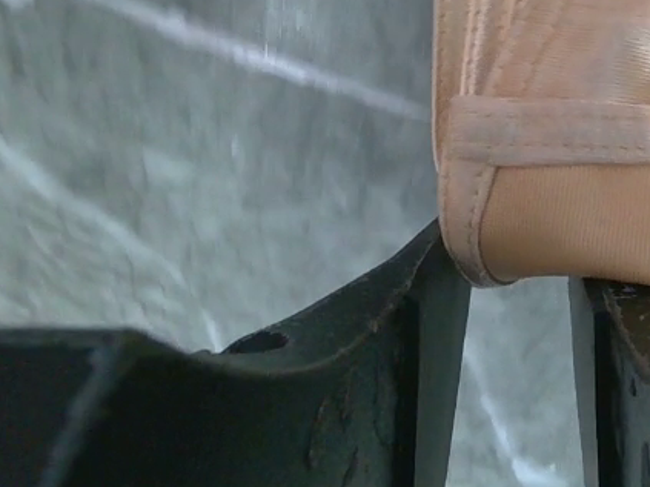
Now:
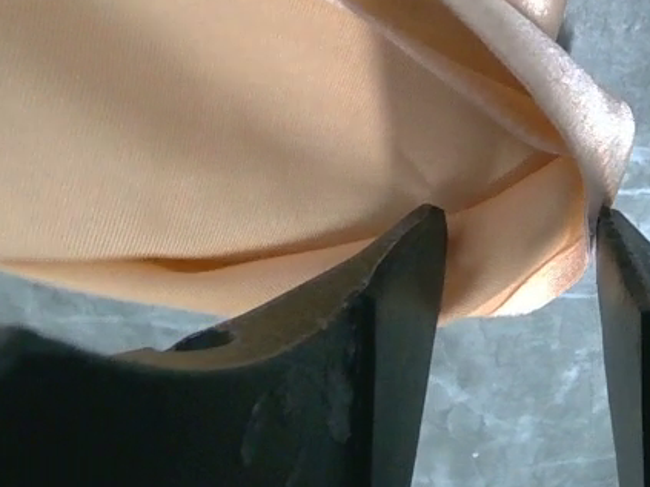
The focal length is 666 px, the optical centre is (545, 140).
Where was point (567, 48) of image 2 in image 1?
out of view
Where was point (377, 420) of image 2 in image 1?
on the gripper
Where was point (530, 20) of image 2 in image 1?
out of view
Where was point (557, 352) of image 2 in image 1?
out of view
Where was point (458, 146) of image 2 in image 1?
out of view
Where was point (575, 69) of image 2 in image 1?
out of view
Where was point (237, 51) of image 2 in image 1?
out of view
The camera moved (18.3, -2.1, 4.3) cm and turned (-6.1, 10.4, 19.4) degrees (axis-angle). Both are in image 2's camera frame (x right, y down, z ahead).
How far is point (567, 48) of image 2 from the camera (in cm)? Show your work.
Same point in image 1: out of view, so can't triangulate
Estimated depth: about 14.9 cm
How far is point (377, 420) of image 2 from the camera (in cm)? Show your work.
Same point in image 1: it moves with the camera, so can't triangulate
Estimated depth: about 9.7 cm
